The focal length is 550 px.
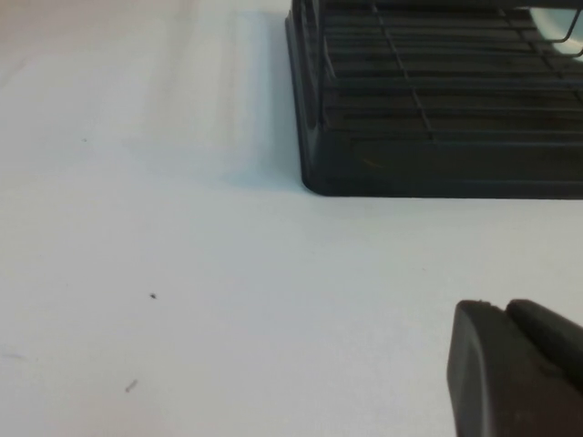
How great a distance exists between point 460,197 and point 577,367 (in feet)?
0.96

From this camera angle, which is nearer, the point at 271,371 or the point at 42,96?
the point at 271,371

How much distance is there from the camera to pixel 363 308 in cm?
29.6

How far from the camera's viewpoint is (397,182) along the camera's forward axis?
0.36m

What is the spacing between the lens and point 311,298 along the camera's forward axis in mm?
301

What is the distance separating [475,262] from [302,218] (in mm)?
106

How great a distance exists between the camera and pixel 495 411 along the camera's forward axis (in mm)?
78

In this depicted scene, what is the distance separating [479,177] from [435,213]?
38mm

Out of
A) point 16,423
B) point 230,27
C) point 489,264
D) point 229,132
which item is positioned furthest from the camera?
point 230,27

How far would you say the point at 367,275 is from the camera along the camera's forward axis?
31.4cm

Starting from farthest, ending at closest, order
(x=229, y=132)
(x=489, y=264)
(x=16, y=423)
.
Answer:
(x=229, y=132)
(x=489, y=264)
(x=16, y=423)

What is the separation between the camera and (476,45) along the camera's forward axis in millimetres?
500

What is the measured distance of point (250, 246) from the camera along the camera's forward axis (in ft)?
1.09

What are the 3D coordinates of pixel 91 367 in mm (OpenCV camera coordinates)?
(-94, 69, 269)

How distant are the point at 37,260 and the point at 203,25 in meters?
0.34

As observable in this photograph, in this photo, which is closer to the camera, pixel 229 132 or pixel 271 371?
pixel 271 371

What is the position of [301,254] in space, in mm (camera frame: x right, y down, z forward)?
(10, 17, 327)

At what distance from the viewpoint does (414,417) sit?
0.815 feet

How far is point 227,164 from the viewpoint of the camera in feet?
1.29

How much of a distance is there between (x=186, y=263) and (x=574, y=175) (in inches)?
10.11

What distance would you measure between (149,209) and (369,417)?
0.19 metres

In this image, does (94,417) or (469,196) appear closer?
(94,417)

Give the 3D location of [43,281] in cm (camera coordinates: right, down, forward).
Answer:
(-13.5, 3.1, 31.1)
